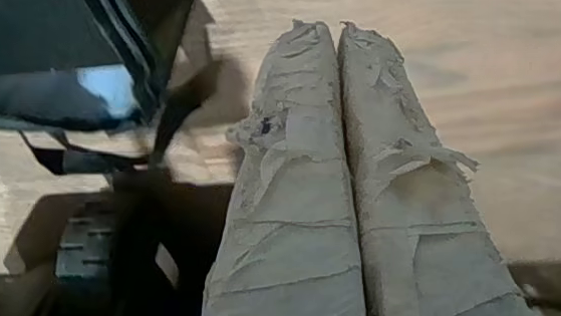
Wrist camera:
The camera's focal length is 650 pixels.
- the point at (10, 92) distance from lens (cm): 35.2
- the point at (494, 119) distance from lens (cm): 50.3
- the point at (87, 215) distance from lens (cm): 60.6
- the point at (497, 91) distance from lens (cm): 48.1
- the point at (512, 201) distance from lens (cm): 57.3
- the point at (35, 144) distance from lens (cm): 61.7
